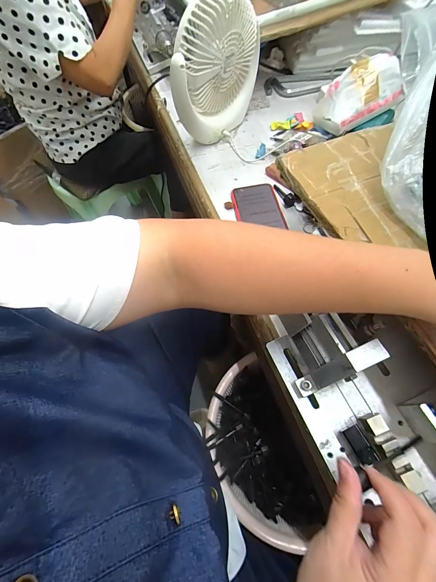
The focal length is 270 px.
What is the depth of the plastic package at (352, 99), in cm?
53.1
